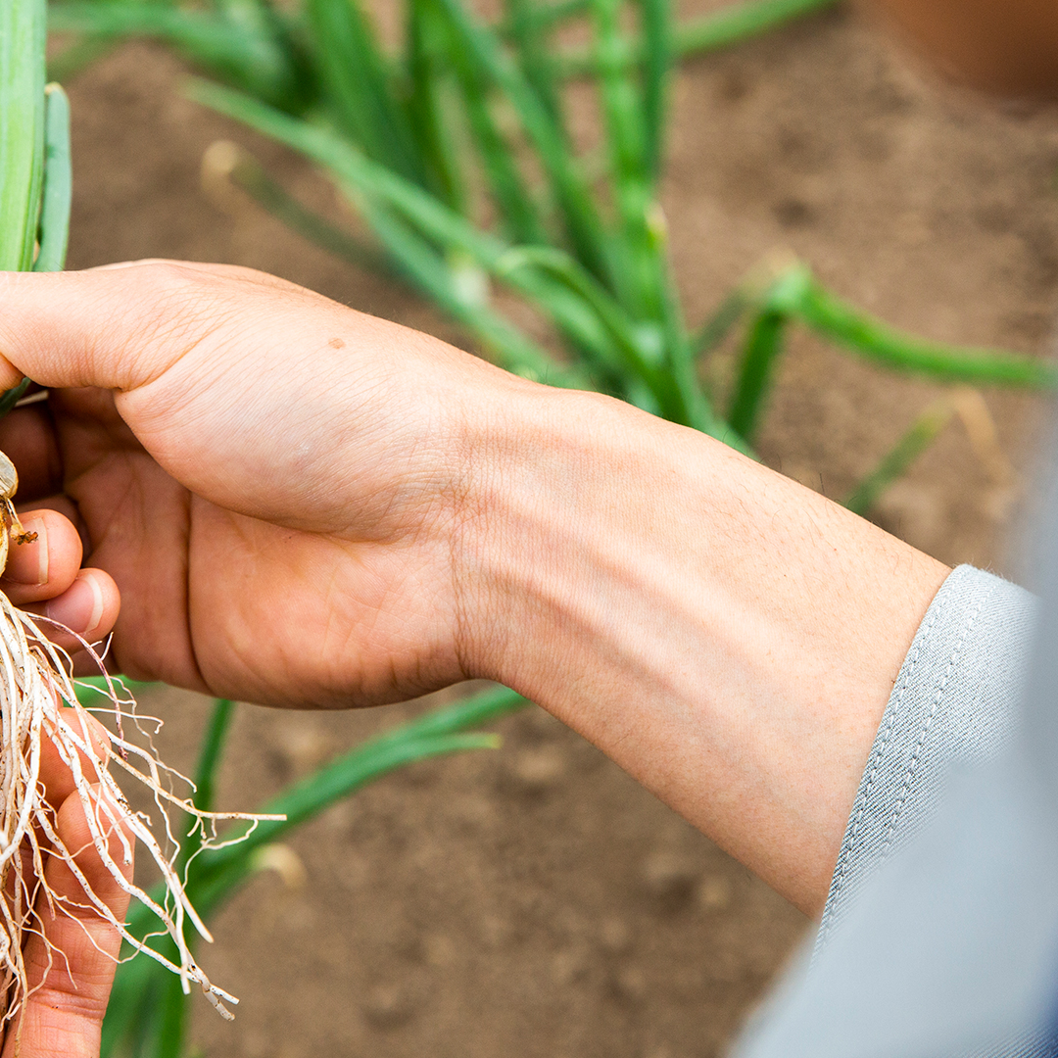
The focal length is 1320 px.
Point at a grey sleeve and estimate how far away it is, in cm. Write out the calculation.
Position in the image: (936, 721)
Endpoints: (815, 951), (1007, 582)
Span in the image = sqrt((1007 - 815)**2 + (951 - 582)**2) = 416 px
Real span ~ 8.7 cm
Depth = focal length * real span / span in the image = 1320 * 8.7 / 416 = 27.6 cm
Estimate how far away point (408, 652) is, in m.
0.35
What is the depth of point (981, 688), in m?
0.27
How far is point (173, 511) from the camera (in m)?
0.38
